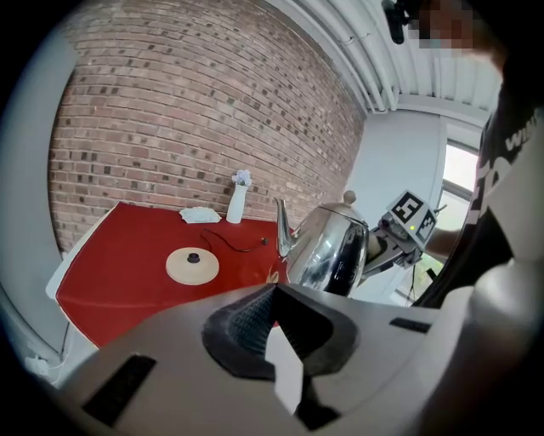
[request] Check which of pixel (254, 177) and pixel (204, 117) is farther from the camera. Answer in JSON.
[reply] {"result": "pixel (254, 177)"}
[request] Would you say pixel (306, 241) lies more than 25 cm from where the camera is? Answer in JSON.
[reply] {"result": false}
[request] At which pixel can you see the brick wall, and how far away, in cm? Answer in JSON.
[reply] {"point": [195, 111], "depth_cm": 50.9}
